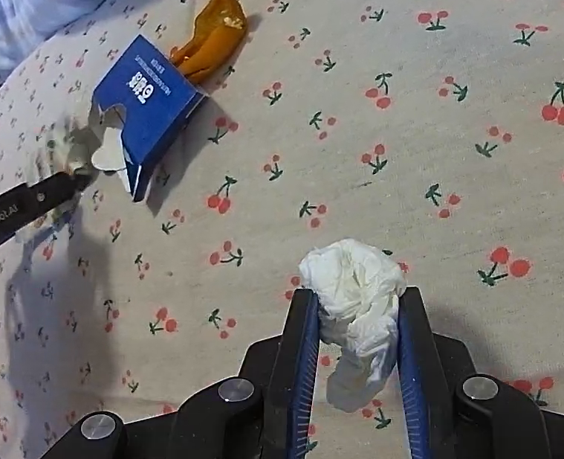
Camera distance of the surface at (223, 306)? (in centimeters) Close to 19.6 centimeters.
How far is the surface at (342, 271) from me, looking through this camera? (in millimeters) Somewhere near 120 millimeters.
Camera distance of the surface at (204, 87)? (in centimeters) Looks like 24.2 centimeters.
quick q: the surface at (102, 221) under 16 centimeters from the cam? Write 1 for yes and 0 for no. 0
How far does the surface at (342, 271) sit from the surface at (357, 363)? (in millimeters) Just about 25 millimeters.
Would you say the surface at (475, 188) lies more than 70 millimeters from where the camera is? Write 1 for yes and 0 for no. 1
